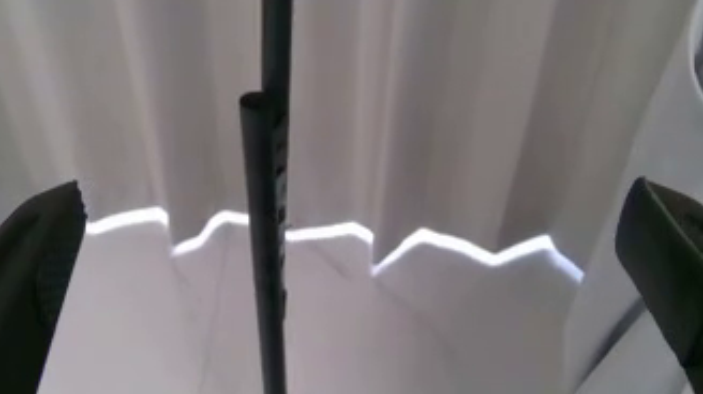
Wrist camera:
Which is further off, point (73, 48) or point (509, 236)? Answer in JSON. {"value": "point (509, 236)"}
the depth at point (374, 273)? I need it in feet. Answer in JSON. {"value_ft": 4.6}
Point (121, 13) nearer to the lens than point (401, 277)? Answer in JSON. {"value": true}
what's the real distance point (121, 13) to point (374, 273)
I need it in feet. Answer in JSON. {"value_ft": 2.2}
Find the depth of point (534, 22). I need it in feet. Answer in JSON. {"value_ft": 3.7}
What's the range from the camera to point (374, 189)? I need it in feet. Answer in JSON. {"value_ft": 4.3}
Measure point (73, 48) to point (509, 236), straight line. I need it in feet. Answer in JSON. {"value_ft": 3.0}
